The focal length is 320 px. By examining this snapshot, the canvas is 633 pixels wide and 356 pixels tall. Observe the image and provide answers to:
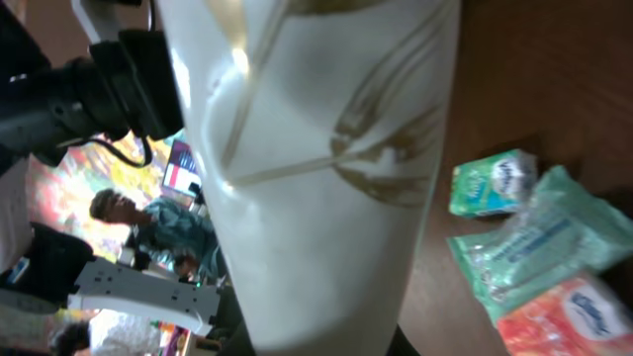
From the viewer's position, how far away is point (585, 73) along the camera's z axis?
0.931ft

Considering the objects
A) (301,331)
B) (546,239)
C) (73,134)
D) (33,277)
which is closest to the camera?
(301,331)

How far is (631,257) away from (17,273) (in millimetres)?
621

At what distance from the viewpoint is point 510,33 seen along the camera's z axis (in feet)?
1.268

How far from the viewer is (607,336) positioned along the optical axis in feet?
0.637

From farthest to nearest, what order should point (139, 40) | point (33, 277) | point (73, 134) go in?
point (33, 277), point (73, 134), point (139, 40)

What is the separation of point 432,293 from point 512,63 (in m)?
0.275

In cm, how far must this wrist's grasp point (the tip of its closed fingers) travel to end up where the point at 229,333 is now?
46.4

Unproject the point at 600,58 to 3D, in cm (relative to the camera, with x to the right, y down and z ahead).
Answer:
(24.9, -10.2, 27.6)

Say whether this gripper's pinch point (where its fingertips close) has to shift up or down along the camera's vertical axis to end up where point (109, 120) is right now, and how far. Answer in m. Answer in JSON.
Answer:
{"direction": "up", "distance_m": 0.078}

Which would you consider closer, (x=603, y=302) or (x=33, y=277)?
(x=603, y=302)

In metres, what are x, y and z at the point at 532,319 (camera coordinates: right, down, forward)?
(0.154, 0.101, 0.224)

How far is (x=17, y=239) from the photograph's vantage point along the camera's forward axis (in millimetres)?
363

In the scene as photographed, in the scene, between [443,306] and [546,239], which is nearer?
[546,239]

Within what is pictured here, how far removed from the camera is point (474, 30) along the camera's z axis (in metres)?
0.454

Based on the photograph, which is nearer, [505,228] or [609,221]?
[609,221]

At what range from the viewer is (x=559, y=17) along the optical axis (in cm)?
33.1

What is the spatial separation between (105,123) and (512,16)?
0.462m

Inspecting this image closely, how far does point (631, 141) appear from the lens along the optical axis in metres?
0.233

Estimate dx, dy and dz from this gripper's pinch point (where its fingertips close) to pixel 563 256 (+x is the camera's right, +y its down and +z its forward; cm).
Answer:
(16.9, 1.9, 12.0)

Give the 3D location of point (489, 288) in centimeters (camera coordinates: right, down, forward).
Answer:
(14.1, 9.0, 25.6)

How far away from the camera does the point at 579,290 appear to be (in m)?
0.208

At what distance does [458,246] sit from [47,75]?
0.369 meters

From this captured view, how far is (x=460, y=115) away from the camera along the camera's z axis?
41.4 cm

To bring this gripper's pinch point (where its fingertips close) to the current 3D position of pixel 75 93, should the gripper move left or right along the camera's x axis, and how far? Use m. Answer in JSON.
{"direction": "left", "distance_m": 0.176}

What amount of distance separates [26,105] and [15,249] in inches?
9.10

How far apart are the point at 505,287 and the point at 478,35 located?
355 millimetres
